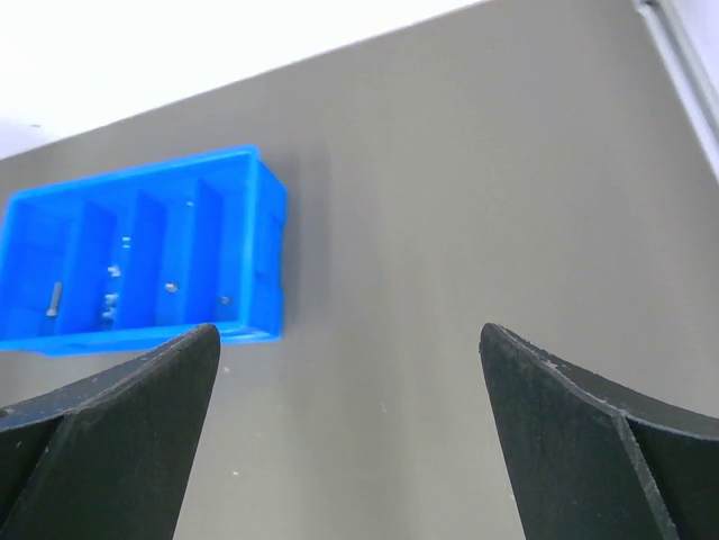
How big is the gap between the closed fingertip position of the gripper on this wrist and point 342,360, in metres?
0.316

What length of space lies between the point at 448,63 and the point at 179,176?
1.150ft

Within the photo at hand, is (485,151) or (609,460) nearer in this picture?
(609,460)

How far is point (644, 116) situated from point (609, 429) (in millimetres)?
494

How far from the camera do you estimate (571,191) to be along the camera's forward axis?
17.60 inches

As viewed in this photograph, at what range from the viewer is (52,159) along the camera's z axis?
2.245 ft

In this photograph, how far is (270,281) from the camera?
1.541ft

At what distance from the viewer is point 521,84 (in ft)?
1.647

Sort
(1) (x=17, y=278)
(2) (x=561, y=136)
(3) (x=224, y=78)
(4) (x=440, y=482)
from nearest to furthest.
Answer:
(4) (x=440, y=482), (2) (x=561, y=136), (1) (x=17, y=278), (3) (x=224, y=78)

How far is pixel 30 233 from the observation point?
0.556m

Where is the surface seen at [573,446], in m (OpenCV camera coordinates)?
(0.042, 0.033, 0.085)

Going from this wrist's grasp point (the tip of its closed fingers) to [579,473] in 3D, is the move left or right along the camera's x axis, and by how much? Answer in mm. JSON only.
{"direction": "right", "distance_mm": 45}

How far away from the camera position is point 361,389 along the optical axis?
44.1 cm

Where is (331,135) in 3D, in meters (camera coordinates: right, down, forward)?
(-0.034, -0.173, 0.551)

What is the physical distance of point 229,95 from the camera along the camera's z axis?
62.3 cm

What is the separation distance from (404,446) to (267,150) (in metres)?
0.394

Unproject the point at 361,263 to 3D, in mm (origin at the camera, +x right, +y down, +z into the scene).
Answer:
(2, -11, 484)

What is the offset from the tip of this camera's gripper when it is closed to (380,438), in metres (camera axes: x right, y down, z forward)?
(0.024, 0.137, 0.273)

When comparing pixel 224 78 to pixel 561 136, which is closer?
pixel 561 136

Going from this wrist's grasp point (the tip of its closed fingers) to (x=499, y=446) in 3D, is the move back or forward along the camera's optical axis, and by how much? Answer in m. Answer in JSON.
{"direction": "forward", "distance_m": 0.244}

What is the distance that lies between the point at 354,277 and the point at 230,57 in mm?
350

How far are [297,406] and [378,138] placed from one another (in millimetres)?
321

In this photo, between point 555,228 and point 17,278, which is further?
point 17,278

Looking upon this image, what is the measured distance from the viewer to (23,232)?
0.548 m

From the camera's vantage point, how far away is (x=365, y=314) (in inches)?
18.31

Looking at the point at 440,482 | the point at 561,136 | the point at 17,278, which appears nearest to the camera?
the point at 440,482

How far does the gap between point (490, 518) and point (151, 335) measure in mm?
357
